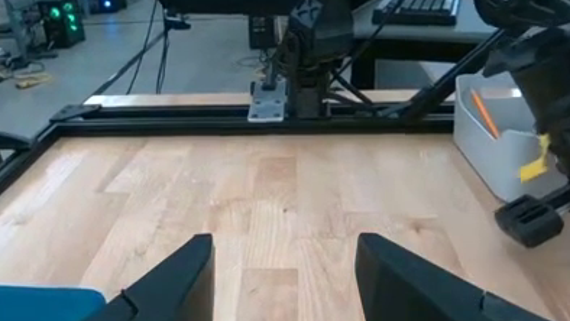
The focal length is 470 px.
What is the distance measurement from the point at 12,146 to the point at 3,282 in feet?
0.86

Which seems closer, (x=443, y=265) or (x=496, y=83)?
(x=443, y=265)

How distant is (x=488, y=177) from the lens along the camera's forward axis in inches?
20.62

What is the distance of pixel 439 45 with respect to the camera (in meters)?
0.90

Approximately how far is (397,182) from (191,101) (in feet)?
1.25

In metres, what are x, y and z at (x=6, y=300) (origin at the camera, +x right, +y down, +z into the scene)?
(-0.186, 0.093, 0.293)

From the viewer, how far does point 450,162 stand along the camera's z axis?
0.59m

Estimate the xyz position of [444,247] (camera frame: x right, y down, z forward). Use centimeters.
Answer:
(14.5, 8.1, 43.9)

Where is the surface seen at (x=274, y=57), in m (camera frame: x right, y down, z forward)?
(-0.017, -0.147, 0.673)

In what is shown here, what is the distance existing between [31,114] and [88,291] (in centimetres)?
323.4

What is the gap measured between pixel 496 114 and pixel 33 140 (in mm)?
610

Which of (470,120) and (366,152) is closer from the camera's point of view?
(470,120)

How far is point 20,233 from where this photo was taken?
1.506 feet

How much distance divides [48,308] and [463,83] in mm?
531

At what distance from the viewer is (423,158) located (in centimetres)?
59.6

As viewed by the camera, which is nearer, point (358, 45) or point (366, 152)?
point (366, 152)

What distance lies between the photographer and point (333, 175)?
562 millimetres

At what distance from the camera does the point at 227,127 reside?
0.67 metres

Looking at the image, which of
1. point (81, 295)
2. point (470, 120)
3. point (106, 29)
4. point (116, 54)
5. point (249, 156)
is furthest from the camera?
point (106, 29)

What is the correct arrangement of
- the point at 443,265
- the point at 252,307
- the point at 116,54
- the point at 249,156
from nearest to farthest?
the point at 252,307, the point at 443,265, the point at 249,156, the point at 116,54

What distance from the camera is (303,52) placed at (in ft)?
2.03

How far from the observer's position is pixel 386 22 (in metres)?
0.93

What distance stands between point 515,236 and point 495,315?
36.2 centimetres
